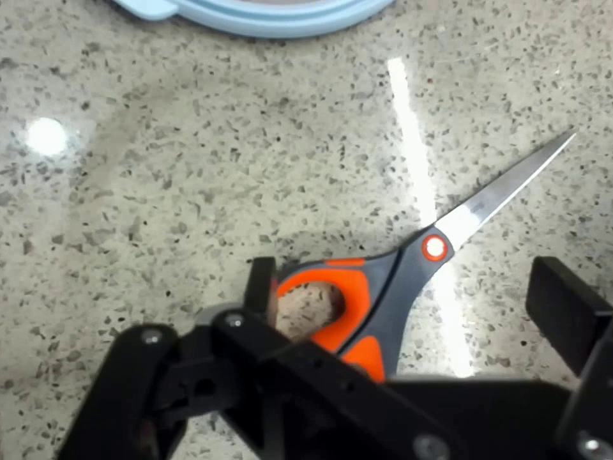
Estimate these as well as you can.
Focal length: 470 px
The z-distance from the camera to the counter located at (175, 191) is 19.9 centimeters.
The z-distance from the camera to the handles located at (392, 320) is 19.3 centimeters.
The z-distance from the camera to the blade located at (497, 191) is 21.9 centimeters.
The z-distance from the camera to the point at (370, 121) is 21.8 centimeters.
